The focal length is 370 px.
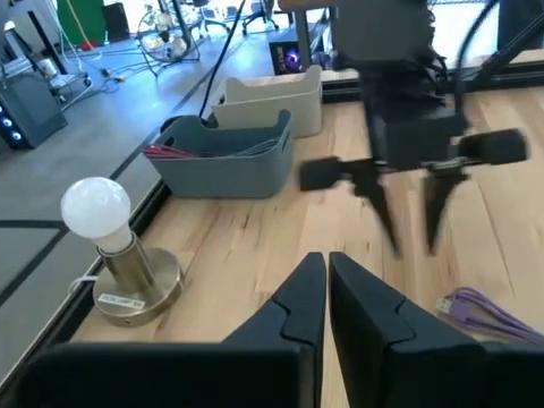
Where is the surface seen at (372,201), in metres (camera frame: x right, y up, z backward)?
(0.092, 0.003, -0.330)

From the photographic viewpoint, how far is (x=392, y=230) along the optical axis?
1.126 feet

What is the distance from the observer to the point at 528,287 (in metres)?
0.338

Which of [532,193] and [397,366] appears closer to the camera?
[397,366]

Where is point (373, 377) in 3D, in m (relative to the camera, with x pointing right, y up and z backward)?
(0.018, -0.031, -0.064)

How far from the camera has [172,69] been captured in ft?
13.628

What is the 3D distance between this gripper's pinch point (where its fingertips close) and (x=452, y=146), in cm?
21.0

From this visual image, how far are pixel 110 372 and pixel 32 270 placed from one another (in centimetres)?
220.2

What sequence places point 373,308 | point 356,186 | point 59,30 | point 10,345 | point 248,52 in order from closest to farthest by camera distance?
point 373,308, point 356,186, point 10,345, point 248,52, point 59,30

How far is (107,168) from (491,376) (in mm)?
2841

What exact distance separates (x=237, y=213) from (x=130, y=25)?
501.4 centimetres

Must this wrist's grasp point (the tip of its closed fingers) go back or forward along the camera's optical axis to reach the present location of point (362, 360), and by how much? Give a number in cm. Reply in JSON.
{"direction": "back", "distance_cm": 3.9}

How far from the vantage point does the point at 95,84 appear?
418.4 cm

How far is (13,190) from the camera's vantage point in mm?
2605

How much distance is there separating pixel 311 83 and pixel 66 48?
476.4cm

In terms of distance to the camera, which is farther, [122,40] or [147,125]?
[122,40]

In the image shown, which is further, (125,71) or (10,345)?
(125,71)

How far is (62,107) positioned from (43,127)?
675mm

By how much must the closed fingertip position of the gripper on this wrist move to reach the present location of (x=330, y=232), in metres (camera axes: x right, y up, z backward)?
(0.057, -0.016, -0.348)

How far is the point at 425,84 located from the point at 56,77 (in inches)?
178.93

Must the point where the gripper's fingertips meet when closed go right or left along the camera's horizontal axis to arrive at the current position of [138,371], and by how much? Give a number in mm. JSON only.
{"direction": "left", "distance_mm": 29}

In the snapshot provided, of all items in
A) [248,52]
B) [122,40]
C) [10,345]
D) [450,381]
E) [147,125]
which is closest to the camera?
[450,381]

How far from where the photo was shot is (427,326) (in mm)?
61

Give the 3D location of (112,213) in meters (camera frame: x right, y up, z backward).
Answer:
(-0.150, -0.009, -0.356)

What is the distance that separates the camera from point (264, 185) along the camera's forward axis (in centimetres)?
51.7

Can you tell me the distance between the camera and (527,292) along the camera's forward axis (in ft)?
1.093

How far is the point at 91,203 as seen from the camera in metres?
0.345
